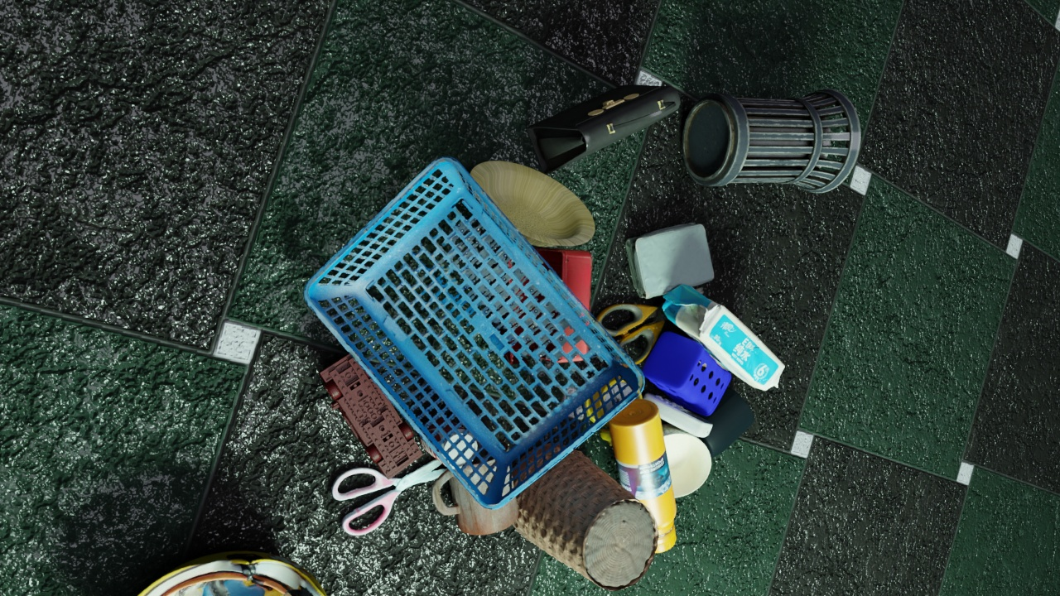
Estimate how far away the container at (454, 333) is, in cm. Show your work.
Edges: (371, 219), (571, 453)
Real size across the line of sight ≈ 37.9 cm
Size in pixels = √((571 - 371)² + (453 - 219)²) = 308 px
Focal length ≈ 760 px
Depth = focal length · real size / size in pixels = 760 · 37.9 / 308 = 93.5 cm
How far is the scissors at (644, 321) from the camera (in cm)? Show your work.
Edges: (702, 292), (635, 363)
Real size across the line of sight ≈ 15.5 cm
Size in pixels = √((702 - 635)² + (363 - 292)²) = 98 px
Depth = focal length · real size / size in pixels = 760 · 15.5 / 98 = 120.2 cm
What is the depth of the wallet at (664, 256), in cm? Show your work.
Edges: (630, 270), (709, 249)
Real size across the line of sight ≈ 12.8 cm
Size in pixels = √((709 - 630)² + (270 - 249)²) = 82 px
Depth = focal length · real size / size in pixels = 760 · 12.8 / 82 = 118.6 cm
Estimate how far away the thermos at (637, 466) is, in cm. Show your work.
Edges: (631, 402), (661, 552)
Real size across the line of sight ≈ 22.7 cm
Size in pixels = √((661 - 631)² + (552 - 402)²) = 153 px
Depth = focal length · real size / size in pixels = 760 · 22.7 / 153 = 112.8 cm
